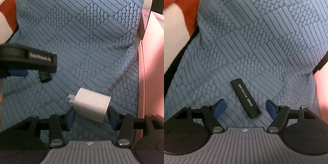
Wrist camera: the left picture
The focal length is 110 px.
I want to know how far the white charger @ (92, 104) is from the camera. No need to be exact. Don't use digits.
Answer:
Five inches.
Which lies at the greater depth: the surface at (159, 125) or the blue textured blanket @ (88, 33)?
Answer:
The blue textured blanket @ (88, 33).
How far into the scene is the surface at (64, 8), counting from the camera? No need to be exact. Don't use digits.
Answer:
Nine inches.
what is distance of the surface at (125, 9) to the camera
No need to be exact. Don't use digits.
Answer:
Eight inches.
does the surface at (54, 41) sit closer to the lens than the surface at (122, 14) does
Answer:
No.
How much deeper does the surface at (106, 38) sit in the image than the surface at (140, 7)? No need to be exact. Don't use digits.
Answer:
Three inches.
